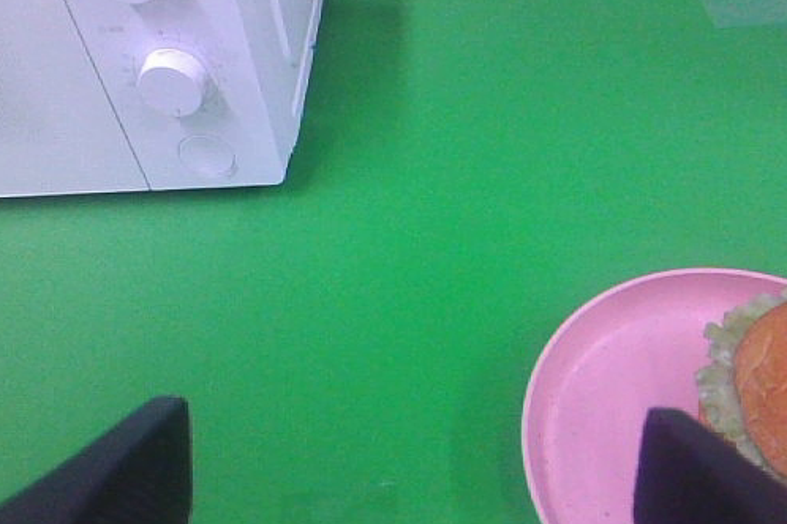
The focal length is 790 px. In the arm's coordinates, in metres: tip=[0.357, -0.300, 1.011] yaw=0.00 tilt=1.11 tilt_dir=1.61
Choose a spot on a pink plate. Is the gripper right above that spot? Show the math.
Pink plate: at (610, 376)
Where the gripper would land: below the picture
Gap right in the picture: about 0.087 m
Gap up in the picture: about 0.176 m
Picture right, in the arm's axes = (cos(yaw), sin(yaw)) = (cos(0.00), sin(0.00)) = (1.000, 0.000)
Picture up, in the arm's axes = (-sin(yaw), cos(yaw)) = (0.000, 1.000)
Move = gap right * picture right + gap up * picture up = 0.087 * (1.000, 0.000) + 0.176 * (0.000, 1.000) = (0.087, 0.176) m
Target = tip + move = (0.357, -0.300) + (0.087, 0.176) = (0.444, -0.124) m
Distance to move = sqrt(0.087^2 + 0.176^2) = 0.196 m
Lined up (within 0.02 m)? 0.196 >= 0.02, so no
